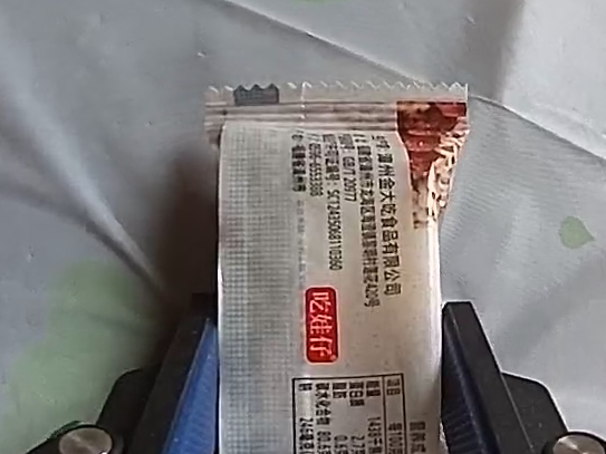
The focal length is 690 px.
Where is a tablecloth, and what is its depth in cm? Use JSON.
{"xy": [558, 29], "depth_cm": 16.3}
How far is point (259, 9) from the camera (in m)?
0.152
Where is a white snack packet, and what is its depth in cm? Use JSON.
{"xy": [324, 319], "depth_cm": 10.8}
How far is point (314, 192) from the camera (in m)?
0.115
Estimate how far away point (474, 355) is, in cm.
10.1
